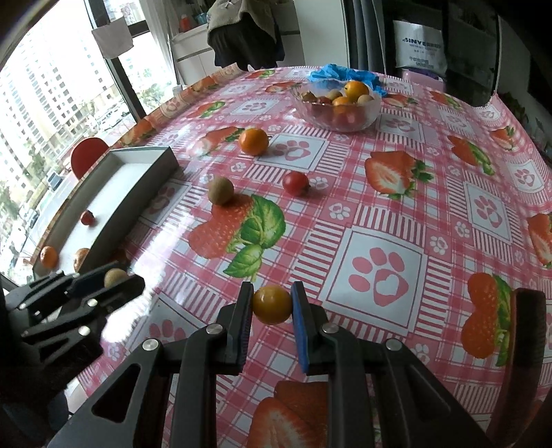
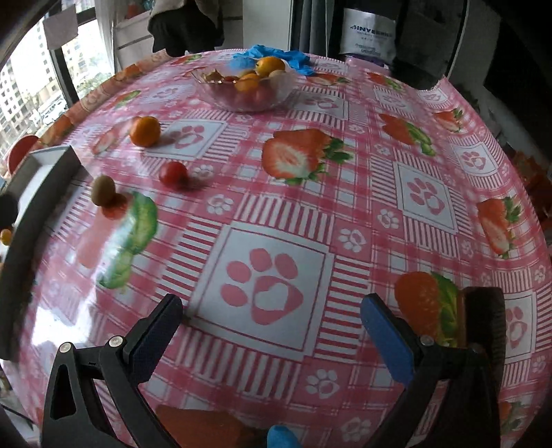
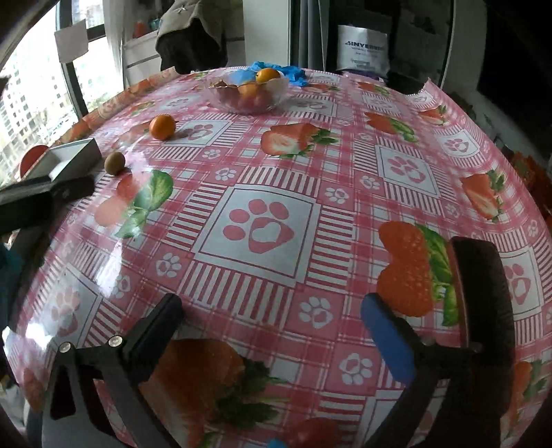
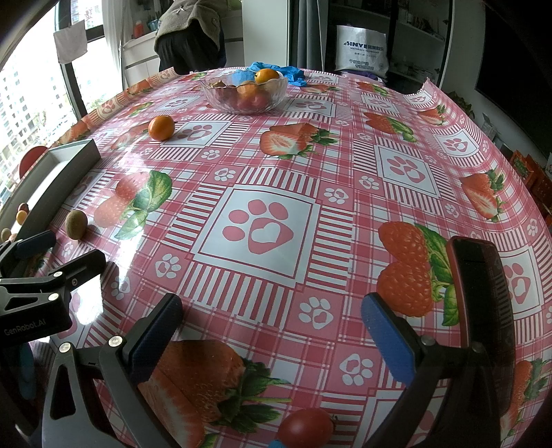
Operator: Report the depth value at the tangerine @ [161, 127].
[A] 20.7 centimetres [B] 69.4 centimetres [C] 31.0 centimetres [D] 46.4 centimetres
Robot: A
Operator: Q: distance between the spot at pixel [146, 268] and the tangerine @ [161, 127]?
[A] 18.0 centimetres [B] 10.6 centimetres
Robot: A
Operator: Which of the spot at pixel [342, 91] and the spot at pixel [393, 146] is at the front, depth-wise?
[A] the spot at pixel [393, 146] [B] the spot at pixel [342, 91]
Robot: A
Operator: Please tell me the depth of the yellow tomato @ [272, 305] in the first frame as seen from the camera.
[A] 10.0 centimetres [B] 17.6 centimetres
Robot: A
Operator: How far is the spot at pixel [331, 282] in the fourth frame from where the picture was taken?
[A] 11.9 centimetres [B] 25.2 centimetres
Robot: A
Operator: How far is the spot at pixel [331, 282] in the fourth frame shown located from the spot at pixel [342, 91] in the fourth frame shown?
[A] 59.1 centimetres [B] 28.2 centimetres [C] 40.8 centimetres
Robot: C
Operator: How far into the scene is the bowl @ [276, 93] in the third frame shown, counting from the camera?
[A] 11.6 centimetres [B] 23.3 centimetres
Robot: B
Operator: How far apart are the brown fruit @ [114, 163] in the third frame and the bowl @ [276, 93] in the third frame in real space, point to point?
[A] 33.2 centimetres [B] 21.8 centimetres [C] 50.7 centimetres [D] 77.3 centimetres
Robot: B
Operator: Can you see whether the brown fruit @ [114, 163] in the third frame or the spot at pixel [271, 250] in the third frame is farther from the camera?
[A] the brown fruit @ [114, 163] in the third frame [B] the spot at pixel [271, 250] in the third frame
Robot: A
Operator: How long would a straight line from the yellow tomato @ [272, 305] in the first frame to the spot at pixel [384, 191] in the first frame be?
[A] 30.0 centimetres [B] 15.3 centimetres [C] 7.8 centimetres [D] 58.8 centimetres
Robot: B
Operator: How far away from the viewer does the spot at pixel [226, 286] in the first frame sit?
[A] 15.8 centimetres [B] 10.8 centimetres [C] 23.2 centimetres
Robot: A
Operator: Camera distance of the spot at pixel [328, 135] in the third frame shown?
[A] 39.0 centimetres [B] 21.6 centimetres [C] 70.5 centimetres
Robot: B
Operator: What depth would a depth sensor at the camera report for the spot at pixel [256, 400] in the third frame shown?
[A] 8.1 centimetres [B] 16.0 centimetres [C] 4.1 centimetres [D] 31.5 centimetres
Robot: A
